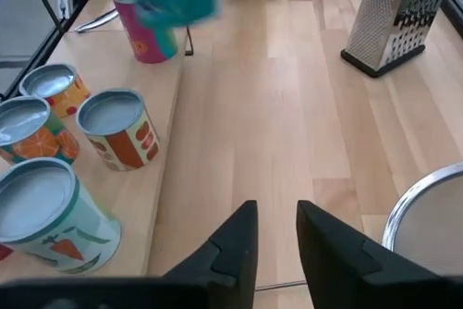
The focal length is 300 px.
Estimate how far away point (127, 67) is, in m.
0.41
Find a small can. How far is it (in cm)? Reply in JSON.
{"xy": [65, 231], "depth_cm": 20.3}
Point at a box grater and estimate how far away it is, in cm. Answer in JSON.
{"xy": [394, 21], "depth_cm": 38.9}
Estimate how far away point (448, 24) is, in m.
0.53
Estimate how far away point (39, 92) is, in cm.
34.6
